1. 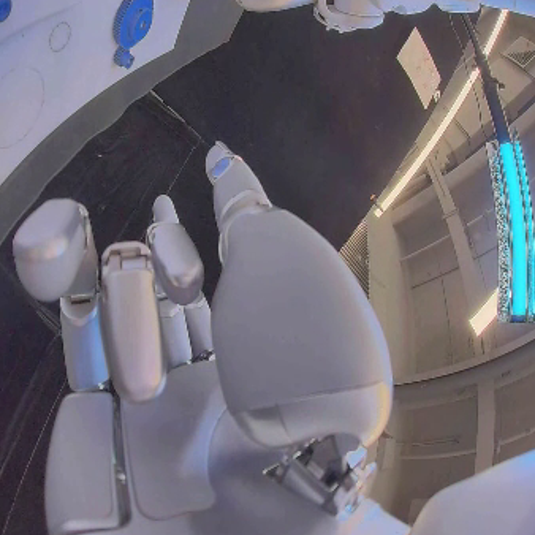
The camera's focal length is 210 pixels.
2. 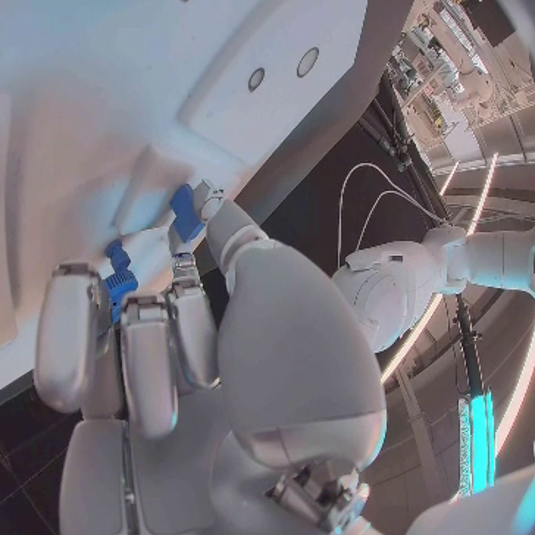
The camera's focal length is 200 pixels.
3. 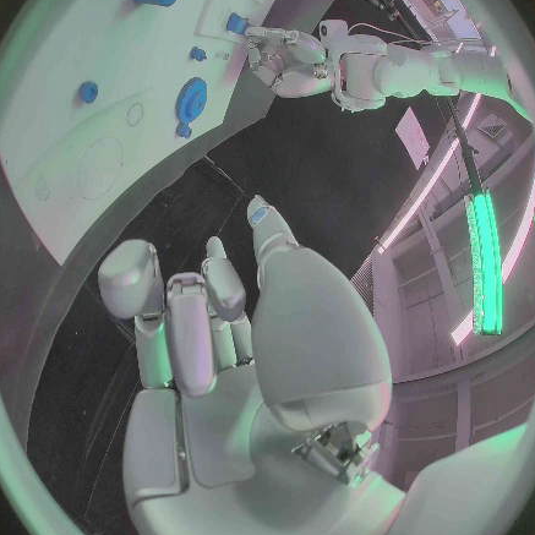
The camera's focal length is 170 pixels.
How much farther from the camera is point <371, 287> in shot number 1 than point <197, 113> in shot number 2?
168.7 centimetres.

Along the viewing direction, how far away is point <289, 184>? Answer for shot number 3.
Around 88.5 centimetres.

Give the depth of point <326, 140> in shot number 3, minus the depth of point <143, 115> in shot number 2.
71.1 centimetres.

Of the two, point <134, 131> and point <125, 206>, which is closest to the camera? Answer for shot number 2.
Point <134, 131>.

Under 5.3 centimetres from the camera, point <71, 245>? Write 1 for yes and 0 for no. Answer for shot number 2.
0

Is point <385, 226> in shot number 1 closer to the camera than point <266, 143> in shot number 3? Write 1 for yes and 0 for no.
0

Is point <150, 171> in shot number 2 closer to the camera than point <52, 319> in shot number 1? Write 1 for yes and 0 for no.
1

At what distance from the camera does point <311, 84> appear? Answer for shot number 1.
Around 77.8 centimetres.

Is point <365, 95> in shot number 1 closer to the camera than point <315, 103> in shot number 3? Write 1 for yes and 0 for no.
0

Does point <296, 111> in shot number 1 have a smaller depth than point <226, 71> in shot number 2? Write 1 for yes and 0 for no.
0

